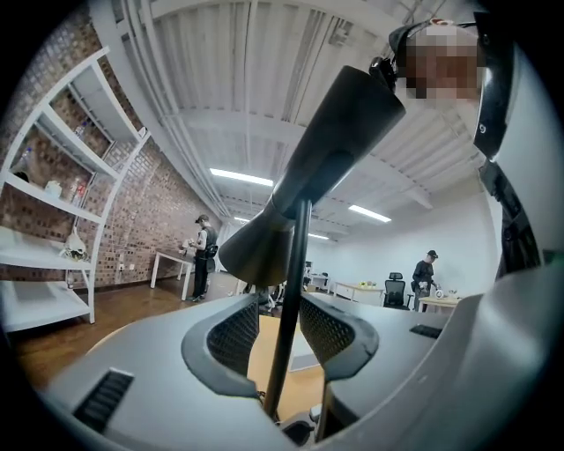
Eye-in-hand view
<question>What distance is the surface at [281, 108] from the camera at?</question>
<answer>1.49 m</answer>
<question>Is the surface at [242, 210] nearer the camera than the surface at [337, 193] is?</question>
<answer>no</answer>
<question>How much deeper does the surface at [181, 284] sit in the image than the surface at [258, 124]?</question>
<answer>0.85 m</answer>
